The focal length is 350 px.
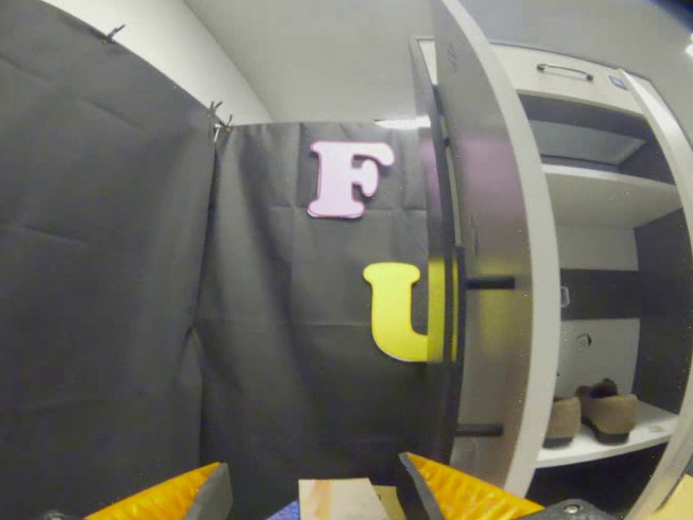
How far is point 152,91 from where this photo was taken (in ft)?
2.68

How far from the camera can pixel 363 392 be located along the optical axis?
0.97 meters

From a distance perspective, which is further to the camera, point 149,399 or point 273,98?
point 273,98

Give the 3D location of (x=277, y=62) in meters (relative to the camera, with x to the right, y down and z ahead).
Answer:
(-0.478, -1.826, 2.251)

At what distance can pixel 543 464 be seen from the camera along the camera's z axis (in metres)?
0.36

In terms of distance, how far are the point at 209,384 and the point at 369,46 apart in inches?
104.26

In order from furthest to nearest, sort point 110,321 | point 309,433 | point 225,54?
1. point 225,54
2. point 309,433
3. point 110,321

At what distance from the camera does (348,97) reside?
2.73 meters

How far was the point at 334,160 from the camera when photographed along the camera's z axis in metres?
1.19

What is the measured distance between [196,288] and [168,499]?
103.5 cm

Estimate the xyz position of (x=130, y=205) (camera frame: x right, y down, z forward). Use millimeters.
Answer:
(-562, -180, 754)

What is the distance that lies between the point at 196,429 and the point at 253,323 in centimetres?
46.1

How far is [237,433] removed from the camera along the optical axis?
958 millimetres

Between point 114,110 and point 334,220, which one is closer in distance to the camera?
point 114,110

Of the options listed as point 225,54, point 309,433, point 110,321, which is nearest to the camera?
point 110,321

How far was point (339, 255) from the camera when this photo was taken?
109.3 cm

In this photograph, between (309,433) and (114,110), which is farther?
(309,433)

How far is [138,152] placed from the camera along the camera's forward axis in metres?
0.78

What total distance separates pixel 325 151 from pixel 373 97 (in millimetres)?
1961

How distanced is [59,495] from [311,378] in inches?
33.04

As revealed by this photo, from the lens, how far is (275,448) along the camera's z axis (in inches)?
37.36

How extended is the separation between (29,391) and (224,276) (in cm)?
75.1

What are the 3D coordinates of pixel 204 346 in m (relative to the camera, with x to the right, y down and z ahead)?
(-0.476, 0.327, 1.033)
